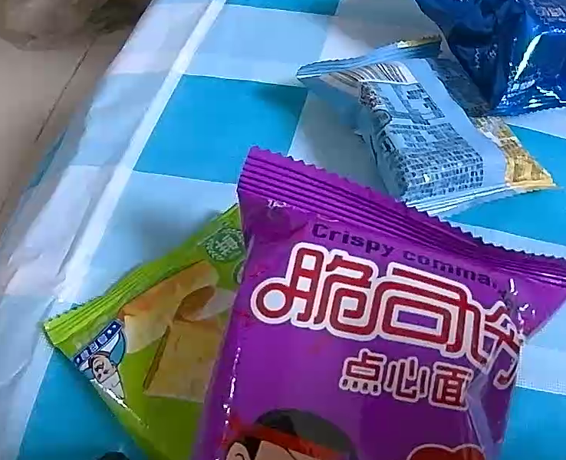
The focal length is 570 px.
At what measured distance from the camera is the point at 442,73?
207mm

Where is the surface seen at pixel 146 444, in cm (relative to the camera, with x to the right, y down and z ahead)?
(-3.7, 5.5, 13.9)

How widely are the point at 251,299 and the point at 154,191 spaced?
9.1 centimetres

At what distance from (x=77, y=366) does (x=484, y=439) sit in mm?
110

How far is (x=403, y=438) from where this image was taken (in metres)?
0.107

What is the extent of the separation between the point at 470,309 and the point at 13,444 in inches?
5.16

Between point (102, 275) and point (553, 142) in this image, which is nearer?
point (102, 275)

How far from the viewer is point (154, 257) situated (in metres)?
0.180

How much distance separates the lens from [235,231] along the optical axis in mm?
172

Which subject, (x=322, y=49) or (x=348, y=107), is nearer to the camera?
(x=348, y=107)

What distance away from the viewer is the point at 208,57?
0.786 ft

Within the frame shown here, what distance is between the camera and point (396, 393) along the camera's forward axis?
0.110 meters

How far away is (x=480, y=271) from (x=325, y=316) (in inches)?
1.48

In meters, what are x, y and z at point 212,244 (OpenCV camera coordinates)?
(-0.021, 0.004, 0.169)

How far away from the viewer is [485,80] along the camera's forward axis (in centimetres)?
19.6

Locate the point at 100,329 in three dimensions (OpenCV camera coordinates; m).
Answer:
(-0.053, 0.027, 0.157)

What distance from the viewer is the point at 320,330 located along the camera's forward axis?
0.116 metres

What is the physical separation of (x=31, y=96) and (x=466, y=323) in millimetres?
665

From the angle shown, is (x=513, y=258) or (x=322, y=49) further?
(x=322, y=49)

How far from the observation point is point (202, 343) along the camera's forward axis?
150 mm

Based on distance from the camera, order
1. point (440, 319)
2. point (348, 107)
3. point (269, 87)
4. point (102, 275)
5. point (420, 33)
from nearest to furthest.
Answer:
1. point (440, 319)
2. point (102, 275)
3. point (348, 107)
4. point (269, 87)
5. point (420, 33)

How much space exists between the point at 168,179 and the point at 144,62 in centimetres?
7.3

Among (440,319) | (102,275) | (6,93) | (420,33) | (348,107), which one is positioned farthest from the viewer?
(6,93)
